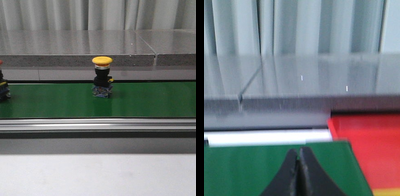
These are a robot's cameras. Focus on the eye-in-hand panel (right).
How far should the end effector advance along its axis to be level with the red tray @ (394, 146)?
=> About 339 mm
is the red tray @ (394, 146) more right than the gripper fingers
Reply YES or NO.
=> YES
